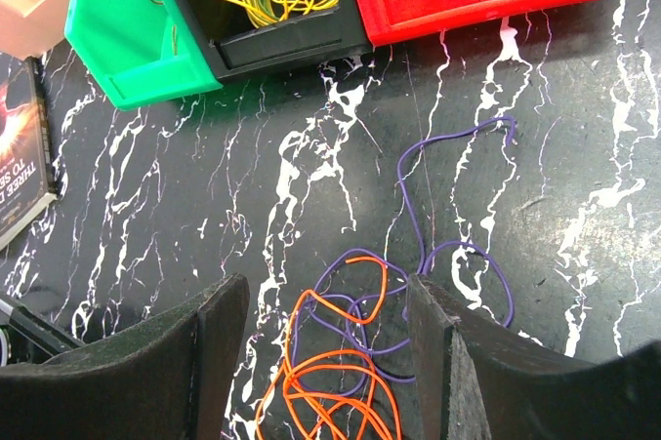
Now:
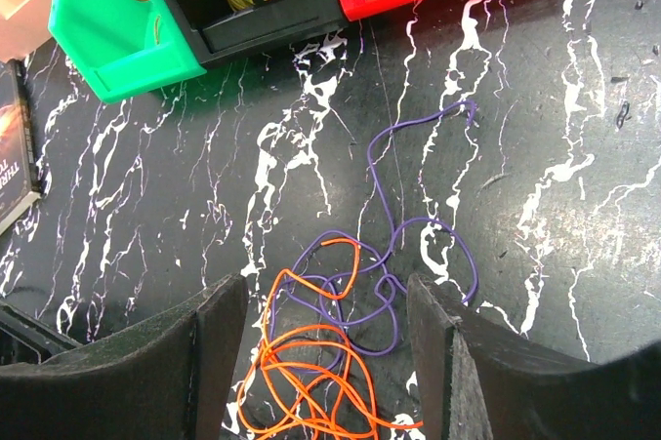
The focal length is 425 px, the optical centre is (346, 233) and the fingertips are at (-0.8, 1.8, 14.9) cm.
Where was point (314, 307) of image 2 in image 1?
[337, 329]
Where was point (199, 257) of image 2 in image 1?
[217, 268]
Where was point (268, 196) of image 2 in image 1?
[289, 208]
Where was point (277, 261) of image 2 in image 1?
[299, 277]
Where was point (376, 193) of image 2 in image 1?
[404, 210]
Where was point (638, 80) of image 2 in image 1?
out of view
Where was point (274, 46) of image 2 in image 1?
[295, 66]
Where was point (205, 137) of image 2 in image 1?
[225, 143]
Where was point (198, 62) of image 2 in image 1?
[215, 77]
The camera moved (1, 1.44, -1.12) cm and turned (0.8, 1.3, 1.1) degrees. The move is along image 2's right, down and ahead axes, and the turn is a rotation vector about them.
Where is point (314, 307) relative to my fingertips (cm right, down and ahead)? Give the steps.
In image 1: (337, 329)
Lens distortion: small
With the camera's turn undone = (337, 329) rotated by (-0.8, -1.3, -1.1) degrees = (329, 336)
Parallax in y = 336 - 307 = 29 px
Pixels from centre = 336 - 233 = 103 px
Depth = (focal length * move down - pixels from centre * move ahead) / parallax = (425 * 1.44 - 103 * (-1.12)) / 29 = (612 - (-115.36)) / 29 = 727.36 / 29 = 25.1 cm
Right of the camera = (x - centre x) * depth / focal length = (314 - 346) * 25.1 / 425 = -1.9 cm
Down from the camera = (y - centre y) * depth / focal length = (307 - 233) * 25.1 / 425 = 4.4 cm
From the fingertips = (right, down, depth) - fingertips = (-1.9, 4.4, 25.1) - (-0.8, 1.8, 14.9) = (-1.1, 2.6, 10.2) cm
Between the fingers? no
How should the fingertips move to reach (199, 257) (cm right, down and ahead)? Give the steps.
In image 1: (217, 268)
Lens distortion: small
With the camera's turn undone = (217, 268) rotated by (-0.8, -1.3, -1.1) degrees = (207, 277)
Parallax in y = 277 - 257 = 20 px
Pixels from centre = 277 - 233 = 44 px
Depth = (focal length * move down - pixels from centre * move ahead) / parallax = (425 * 1.44 - 44 * (-1.12)) / 20 = (612 - (-49.28)) / 20 = 661.28 / 20 = 33.1 cm
Right of the camera = (x - centre x) * depth / focal length = (199 - 346) * 33.1 / 425 = -11.4 cm
Down from the camera = (y - centre y) * depth / focal length = (257 - 233) * 33.1 / 425 = 1.9 cm
From the fingertips = (right, down, depth) - fingertips = (-11.4, 1.9, 33.1) - (-0.8, 1.8, 14.9) = (-10.6, 0.1, 18.2) cm
Between the fingers? no
